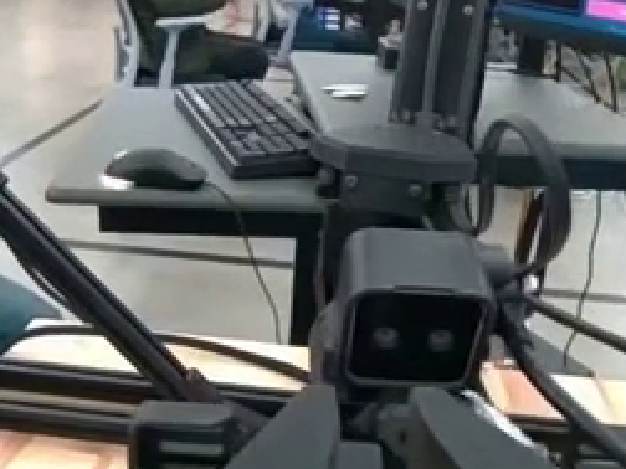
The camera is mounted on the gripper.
Input: Estimate the real-world distance between pixel 279,120 and pixel 197,140. I need it in mm.
Output: I get 121 millimeters.
Input: Compute the depth of pixel 100,388 in camera coordinates. I need it in mm.
Output: 644 millimeters.
Input: Is pixel 585,294 more in the foreground than pixel 197,140?
Output: no
Input: What distance is pixel 279,120 from the camera at? I need it in mm.
Output: 1165 millimeters.
Input: Going by depth from the camera, is pixel 11,363 the nearer one relative to pixel 217,413?
Output: no
Input: What depth would a depth sensor at the camera report for pixel 311,127? I need it in mm.
Output: It's roughly 1134 millimeters from the lens.
Input: Kindly provide the distance between pixel 311,127 and pixel 585,294. I need it in mm.
Output: Around 2144 millimeters, point to point.
